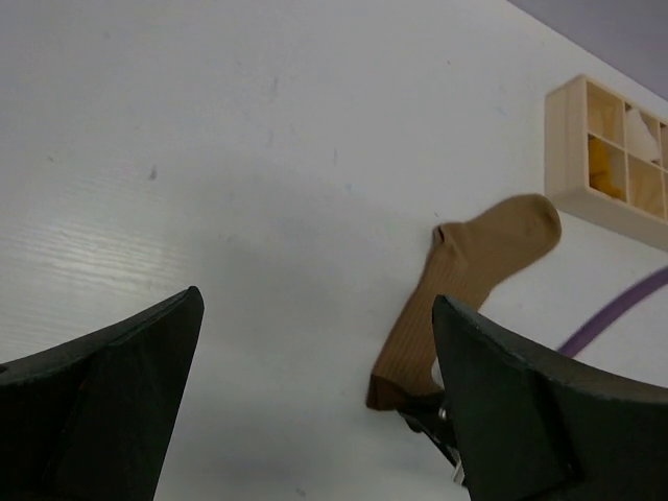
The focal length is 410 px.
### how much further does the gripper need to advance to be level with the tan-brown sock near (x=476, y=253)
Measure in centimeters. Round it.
Roughly 20 cm.

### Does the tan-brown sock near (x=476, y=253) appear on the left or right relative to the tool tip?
Right, judging by the image.

